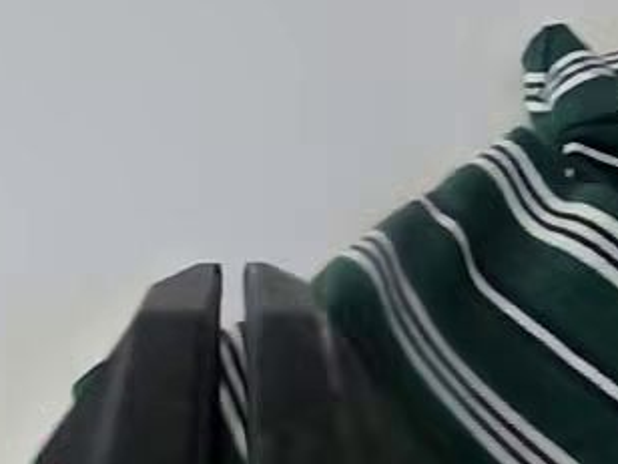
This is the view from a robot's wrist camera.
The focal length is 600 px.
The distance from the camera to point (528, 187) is 14.0 cm.
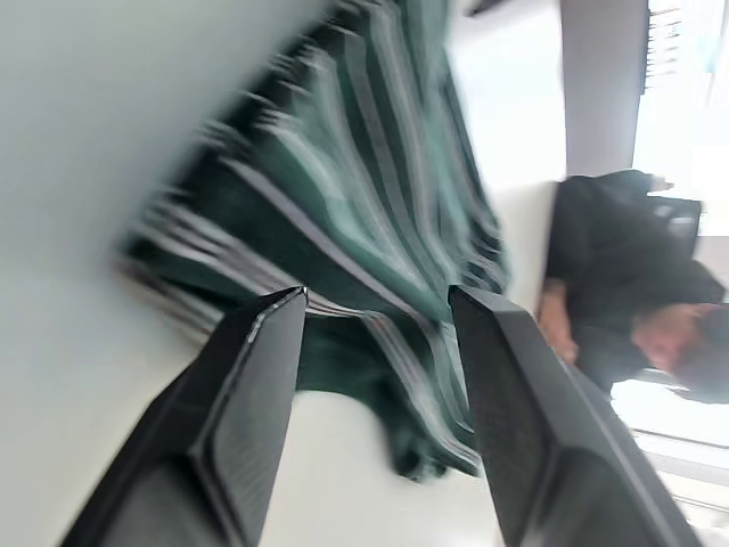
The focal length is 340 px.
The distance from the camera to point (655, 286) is 84.6 cm.
